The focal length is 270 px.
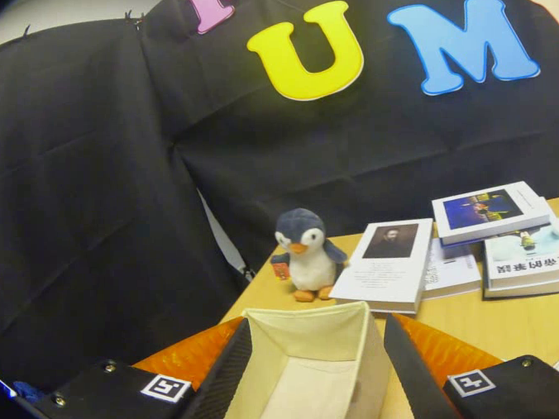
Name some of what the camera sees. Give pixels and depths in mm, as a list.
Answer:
- penguin plush (307, 254): 537 mm
- cream fabric storage box (308, 394): 339 mm

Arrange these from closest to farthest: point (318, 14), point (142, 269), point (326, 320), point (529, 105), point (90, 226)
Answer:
point (326, 320)
point (529, 105)
point (318, 14)
point (90, 226)
point (142, 269)

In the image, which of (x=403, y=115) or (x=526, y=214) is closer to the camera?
(x=526, y=214)

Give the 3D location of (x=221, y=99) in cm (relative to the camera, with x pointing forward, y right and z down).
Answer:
(84.3, -20.9, -42.6)

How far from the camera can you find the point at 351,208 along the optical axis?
83.7 centimetres

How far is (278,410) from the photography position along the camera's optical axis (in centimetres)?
32.8

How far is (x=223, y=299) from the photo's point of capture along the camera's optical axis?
104.5 centimetres

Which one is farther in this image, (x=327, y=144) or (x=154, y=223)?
(x=154, y=223)

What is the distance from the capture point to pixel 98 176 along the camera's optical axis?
0.736m

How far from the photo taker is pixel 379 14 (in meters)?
0.493

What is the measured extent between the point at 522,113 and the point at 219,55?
0.931 m

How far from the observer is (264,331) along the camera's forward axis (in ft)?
1.258

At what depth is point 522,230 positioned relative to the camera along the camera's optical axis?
1.163 feet

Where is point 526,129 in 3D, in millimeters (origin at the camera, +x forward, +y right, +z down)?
(451, 623, -249)

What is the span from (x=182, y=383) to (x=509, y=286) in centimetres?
46.5

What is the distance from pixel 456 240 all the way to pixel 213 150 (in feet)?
2.790

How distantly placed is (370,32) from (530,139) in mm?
538

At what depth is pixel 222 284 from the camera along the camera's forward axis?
105.9 centimetres
